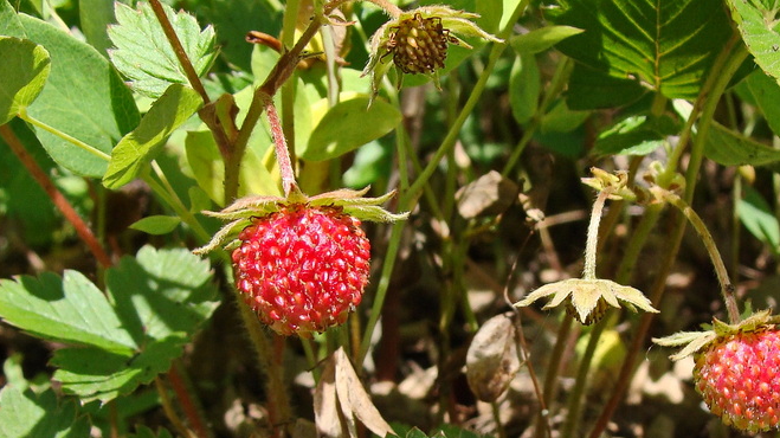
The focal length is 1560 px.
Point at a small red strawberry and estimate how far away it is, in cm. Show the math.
Pixel: (300, 255)
Opposite edges: (198, 252), (404, 217)
Size in pixels = √((404 - 198)² + (252 - 217)²) = 209 px
Physical size ≈ 1.9 cm
Distance = focal length × physical size / size in pixels = 1560 × 1.9 / 209 = 14.2 cm
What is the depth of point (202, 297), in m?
0.19
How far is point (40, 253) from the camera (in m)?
0.25
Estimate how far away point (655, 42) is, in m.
0.17
